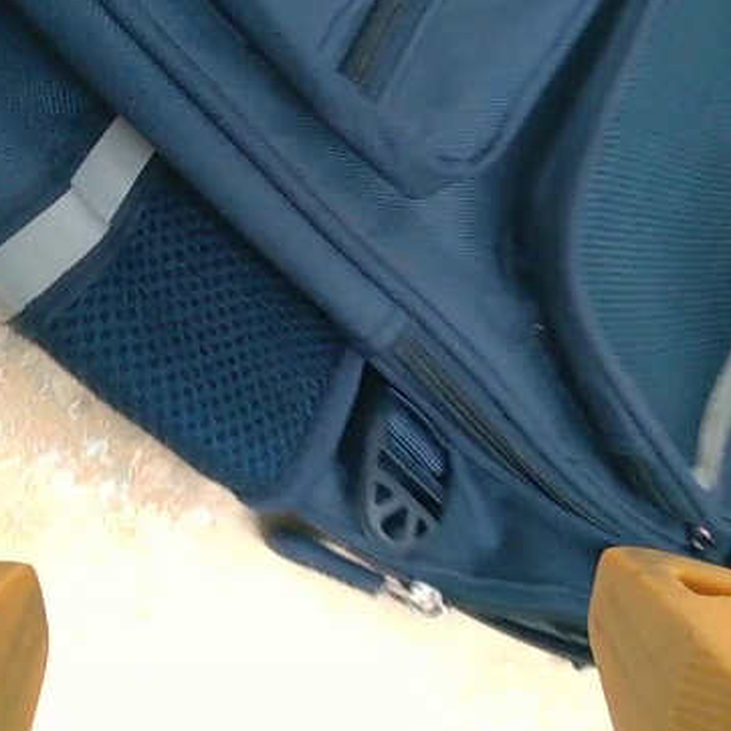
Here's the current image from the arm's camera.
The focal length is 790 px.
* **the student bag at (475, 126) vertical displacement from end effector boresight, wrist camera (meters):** 0.030 up
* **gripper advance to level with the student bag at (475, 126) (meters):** 0.105
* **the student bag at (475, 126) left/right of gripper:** right
